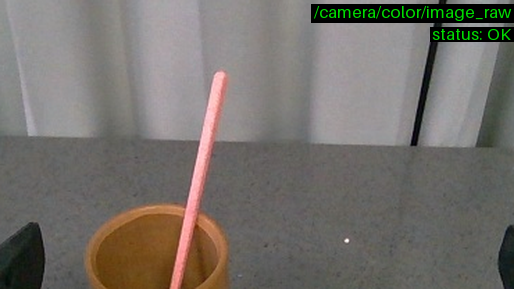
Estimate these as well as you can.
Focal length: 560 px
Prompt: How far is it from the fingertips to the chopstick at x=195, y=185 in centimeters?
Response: 23.1

